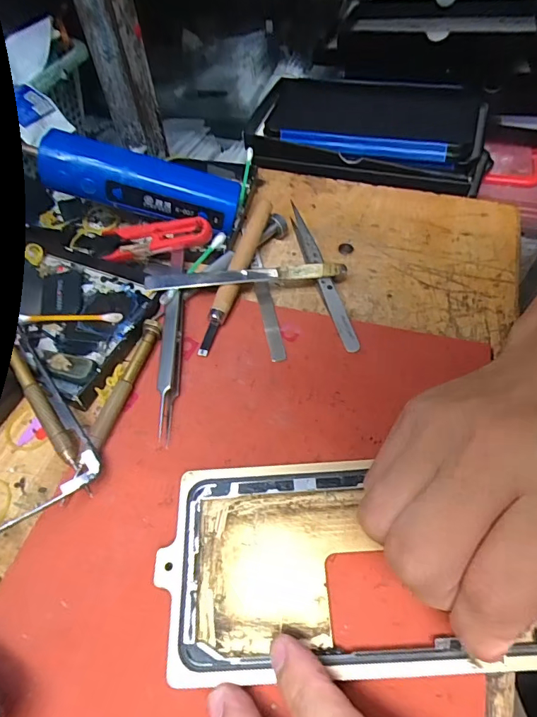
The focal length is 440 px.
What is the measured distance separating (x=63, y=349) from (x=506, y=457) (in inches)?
9.62

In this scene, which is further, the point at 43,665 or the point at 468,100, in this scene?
the point at 468,100

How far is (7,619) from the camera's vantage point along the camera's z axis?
7.34 inches

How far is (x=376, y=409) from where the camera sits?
237mm

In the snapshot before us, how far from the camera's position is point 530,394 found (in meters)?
0.160

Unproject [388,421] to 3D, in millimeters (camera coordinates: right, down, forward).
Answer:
(64, 34, 233)

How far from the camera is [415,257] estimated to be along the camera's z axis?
310 millimetres

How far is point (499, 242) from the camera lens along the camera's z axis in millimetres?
313

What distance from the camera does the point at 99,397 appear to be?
0.250 metres

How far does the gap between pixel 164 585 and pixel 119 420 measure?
0.092m

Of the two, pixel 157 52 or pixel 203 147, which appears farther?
pixel 157 52

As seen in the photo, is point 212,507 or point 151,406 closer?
point 212,507

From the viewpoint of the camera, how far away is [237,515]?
0.675 ft

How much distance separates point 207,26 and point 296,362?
654 mm

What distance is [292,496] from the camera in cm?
20.9

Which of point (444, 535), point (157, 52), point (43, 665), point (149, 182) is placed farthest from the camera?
point (157, 52)

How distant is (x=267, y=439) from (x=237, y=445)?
1.6cm

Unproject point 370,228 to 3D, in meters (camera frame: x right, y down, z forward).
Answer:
(0.077, -0.099, 0.330)

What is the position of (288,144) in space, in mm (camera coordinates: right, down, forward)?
(17, -182, 373)

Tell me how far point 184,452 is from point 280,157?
277 mm

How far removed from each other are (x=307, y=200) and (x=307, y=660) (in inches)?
12.06

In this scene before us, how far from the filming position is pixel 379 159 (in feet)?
1.177

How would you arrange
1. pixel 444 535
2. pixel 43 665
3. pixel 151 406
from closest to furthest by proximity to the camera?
1. pixel 444 535
2. pixel 43 665
3. pixel 151 406
